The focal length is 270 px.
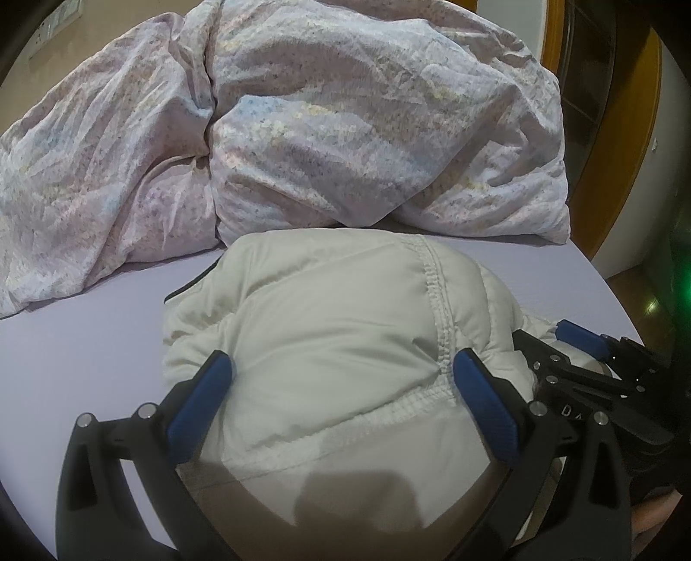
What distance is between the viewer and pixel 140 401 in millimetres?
146

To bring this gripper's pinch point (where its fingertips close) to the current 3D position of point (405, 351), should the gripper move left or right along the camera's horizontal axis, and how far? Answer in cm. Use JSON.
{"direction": "right", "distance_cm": 2.5}

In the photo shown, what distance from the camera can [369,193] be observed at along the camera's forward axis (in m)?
0.272

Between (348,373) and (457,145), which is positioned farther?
(457,145)

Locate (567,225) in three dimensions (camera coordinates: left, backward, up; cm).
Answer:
(-40.2, -34.0, 10.3)

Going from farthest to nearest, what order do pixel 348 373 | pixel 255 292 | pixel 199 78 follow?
1. pixel 199 78
2. pixel 255 292
3. pixel 348 373

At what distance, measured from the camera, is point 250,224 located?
261 millimetres

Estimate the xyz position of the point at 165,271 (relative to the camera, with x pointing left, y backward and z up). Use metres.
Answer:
(0.203, -0.252, 0.013)

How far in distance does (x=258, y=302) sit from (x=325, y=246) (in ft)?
0.141

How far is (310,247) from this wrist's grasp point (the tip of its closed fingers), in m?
0.054

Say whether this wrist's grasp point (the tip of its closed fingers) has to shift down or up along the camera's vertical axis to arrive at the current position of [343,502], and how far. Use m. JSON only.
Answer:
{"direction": "down", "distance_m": 0.044}

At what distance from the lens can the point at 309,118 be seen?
231 mm

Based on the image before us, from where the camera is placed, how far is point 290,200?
26.2cm

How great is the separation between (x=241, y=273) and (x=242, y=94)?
22.6 centimetres

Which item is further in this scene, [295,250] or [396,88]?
[396,88]

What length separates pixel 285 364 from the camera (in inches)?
3.99

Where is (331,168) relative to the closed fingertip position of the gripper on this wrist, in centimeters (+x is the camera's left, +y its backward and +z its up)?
(1.2, -11.8, 14.9)

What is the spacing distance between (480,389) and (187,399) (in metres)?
0.105

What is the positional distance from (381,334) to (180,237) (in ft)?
0.843

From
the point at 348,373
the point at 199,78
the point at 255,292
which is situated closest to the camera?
the point at 348,373

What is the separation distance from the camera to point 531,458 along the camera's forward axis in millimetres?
46

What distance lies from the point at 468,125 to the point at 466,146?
0.035 metres

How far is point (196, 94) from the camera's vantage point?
0.666ft

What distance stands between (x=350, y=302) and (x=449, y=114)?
0.248 m

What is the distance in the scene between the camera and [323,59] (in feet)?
0.644

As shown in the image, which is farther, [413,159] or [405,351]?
[413,159]

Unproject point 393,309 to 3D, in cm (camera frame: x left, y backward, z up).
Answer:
(-2.1, -10.9, -1.1)
